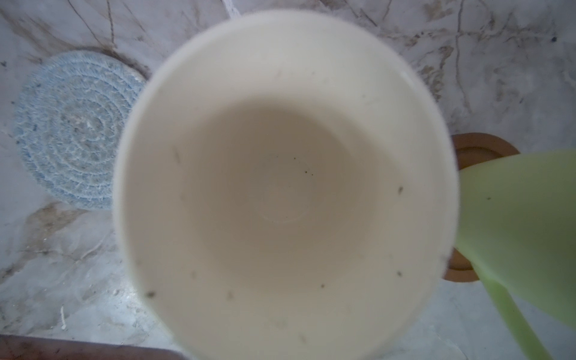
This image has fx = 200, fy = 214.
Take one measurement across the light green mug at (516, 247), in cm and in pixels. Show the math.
Real span ≈ 10.4 cm
Edge pixels: (516, 155), (516, 340)
Apparent span = 340 − 155 = 185 px
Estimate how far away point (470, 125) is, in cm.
16.2
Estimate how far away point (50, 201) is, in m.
0.153
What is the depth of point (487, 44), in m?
0.158
